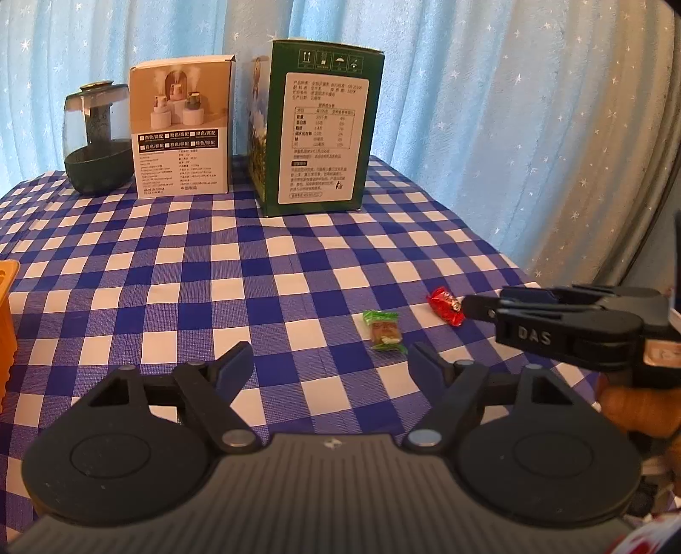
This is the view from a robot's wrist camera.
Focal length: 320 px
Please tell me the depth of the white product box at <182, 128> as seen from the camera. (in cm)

34.1 centimetres.

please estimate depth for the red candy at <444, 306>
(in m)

0.266 metres.

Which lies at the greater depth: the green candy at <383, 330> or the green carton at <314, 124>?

The green carton.

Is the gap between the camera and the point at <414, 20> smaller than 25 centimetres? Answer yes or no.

No.

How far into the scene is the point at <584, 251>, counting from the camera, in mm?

825 millimetres.

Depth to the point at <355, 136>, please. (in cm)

34.3 centimetres.

